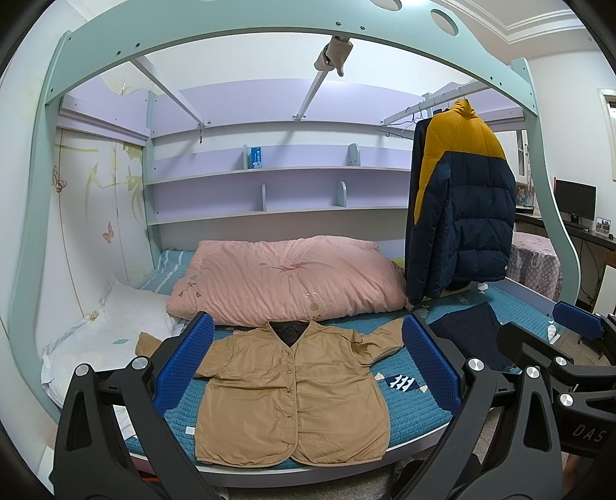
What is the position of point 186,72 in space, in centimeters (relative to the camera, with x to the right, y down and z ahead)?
(-78.0, -113.4, 105.2)

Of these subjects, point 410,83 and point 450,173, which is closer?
point 450,173

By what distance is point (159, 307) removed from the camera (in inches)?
31.48

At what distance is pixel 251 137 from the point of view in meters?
1.288

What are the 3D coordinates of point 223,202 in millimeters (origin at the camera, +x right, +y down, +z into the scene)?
(-502, -275, 1322)

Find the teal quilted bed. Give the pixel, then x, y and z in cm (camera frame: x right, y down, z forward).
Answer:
(407, 403), at (26.6, 41.5, 49.3)

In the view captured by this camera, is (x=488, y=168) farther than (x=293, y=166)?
No

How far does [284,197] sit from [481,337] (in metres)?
1.220

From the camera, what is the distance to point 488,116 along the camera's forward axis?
2.797 feet

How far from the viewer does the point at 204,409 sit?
45.3 centimetres

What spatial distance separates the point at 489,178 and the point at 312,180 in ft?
3.207

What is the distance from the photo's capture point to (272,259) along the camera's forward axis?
3.503 ft

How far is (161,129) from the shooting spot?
1133mm

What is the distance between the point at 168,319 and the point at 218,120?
1127 millimetres

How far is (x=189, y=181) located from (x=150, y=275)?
0.602 m

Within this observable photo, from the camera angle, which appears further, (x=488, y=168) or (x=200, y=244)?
(x=200, y=244)

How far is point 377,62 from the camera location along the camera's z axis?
4.122ft

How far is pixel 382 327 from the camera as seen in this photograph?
820 mm
